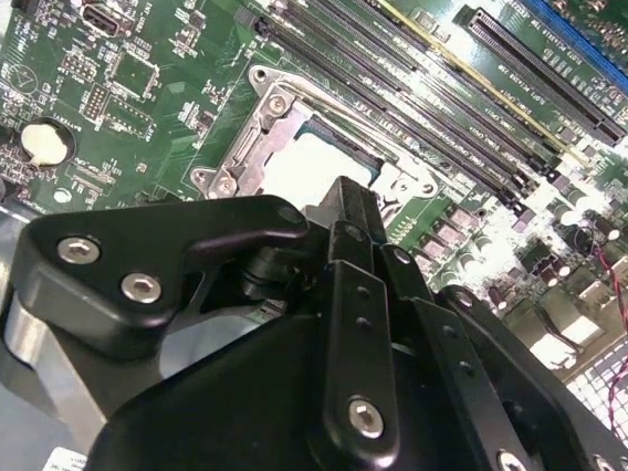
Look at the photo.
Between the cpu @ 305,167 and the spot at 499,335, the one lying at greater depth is the cpu @ 305,167.
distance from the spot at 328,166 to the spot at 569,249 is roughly 138 millimeters
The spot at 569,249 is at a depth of 230 millimeters.
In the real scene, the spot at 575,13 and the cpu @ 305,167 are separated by 119 millimeters, point to point.
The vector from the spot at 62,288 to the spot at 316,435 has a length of 44 millimeters.
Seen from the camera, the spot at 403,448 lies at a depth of 69 millimeters.
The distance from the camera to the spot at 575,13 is 152 millimeters.
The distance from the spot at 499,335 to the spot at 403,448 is 51 millimeters.
